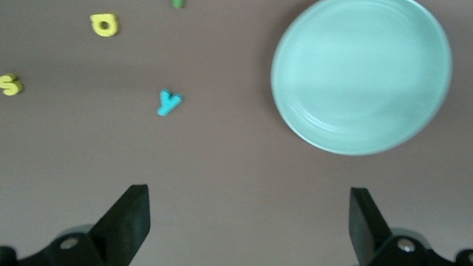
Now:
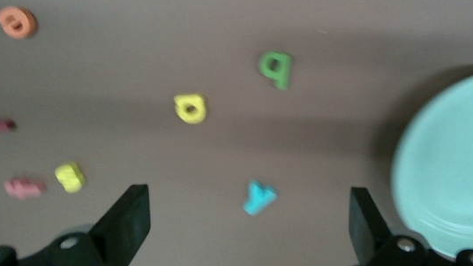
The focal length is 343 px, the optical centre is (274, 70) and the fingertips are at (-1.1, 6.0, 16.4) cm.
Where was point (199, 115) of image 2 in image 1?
[112, 30]
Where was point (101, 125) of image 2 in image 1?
[31, 39]
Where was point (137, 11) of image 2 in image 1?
out of view
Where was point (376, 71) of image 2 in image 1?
out of view
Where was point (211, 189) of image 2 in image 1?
[128, 95]
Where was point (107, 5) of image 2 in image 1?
out of view
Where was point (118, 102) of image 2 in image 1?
[43, 19]
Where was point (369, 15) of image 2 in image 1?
out of view
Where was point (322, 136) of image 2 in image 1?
[216, 48]
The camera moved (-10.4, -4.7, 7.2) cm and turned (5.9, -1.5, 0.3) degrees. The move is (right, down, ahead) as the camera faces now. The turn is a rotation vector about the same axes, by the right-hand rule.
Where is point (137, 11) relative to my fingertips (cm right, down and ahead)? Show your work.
Same point in image 1: out of view, so can't triangulate
Estimated depth ≈ 29.9 cm
Right of the camera ≈ -12.1 cm
Down from the camera ≈ -5.2 cm
From the fingertips = (right, down, depth) − fingertips = (-12.1, -5.2, 29.9) − (-1.1, 6.0, 16.4) = (-11.0, -11.2, 13.5) cm
Between the fingers? no
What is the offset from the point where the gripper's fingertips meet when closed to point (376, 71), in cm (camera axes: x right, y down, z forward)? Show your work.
Same point in image 1: out of view, so can't triangulate
Estimated depth ≈ 31.2 cm
Right of the camera = (x − centre x) × depth / focal length = (376 − 274) × 31.2 / 343 = 9.3 cm
Down from the camera = (y − centre y) × depth / focal length = (71 − 70) × 31.2 / 343 = 0.1 cm
From the fingertips = (right, down, depth) − fingertips = (9.3, 0.1, 31.2) − (-1.1, 6.0, 16.4) = (10.4, -5.9, 14.8) cm
Between the fingers? no
